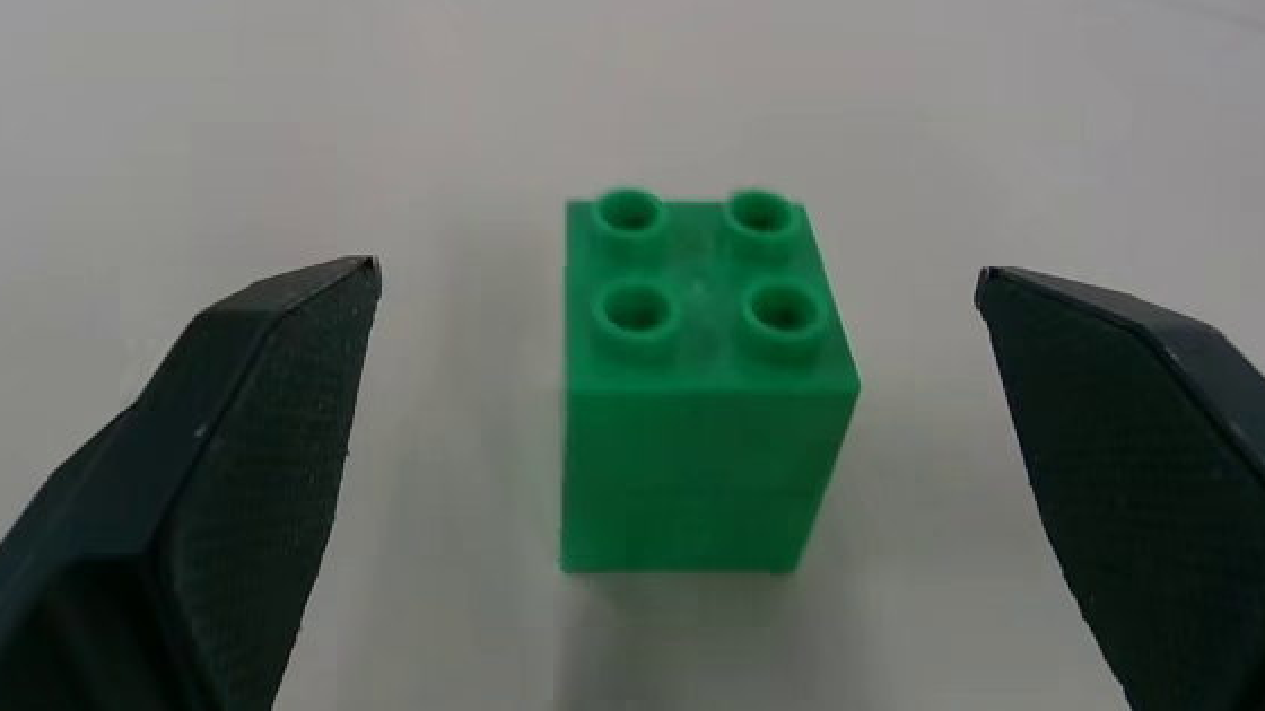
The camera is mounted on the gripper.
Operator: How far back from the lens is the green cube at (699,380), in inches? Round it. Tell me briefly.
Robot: Seen from the camera, the green cube at (699,380) lies at a depth of 4 in.
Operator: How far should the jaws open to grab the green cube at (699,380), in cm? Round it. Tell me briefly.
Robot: The breadth of the green cube at (699,380) is about 3 cm.
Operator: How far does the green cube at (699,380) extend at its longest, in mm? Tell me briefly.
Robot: End to end, the green cube at (699,380) spans about 48 mm.
